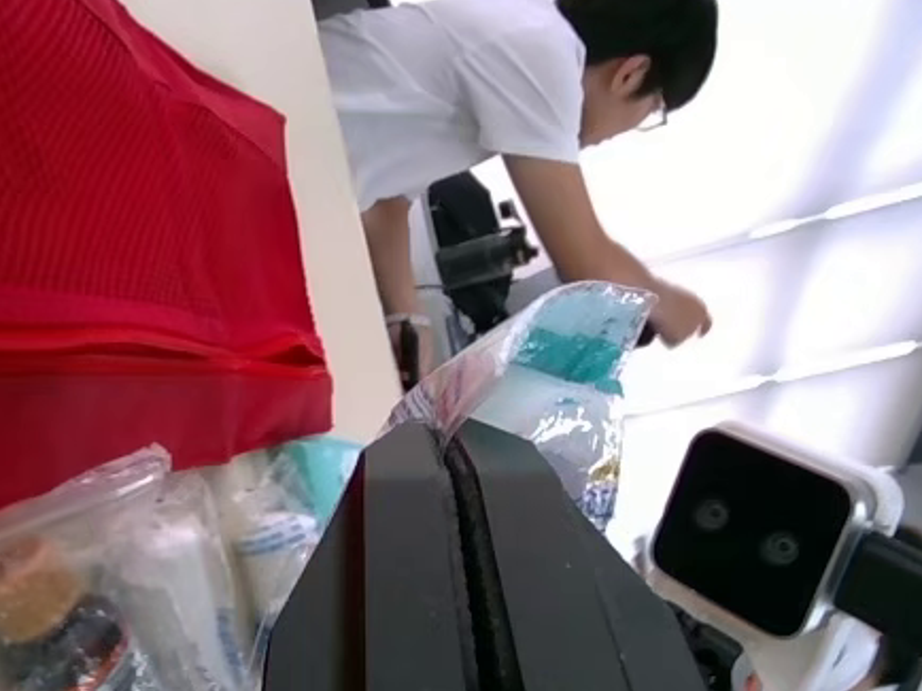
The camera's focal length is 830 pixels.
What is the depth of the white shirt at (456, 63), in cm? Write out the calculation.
Actual span ~ 19.9 cm
Opposite edges: (442, 1), (479, 162)
Apparent span = sqrt((479 - 442)**2 + (162 - 1)**2) = 165 px
Depth = focal length * actual span / apparent span = 830 * 19.9 / 165 = 100.1 cm
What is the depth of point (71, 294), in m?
0.204
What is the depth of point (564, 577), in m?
0.065
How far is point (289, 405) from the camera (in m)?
0.351
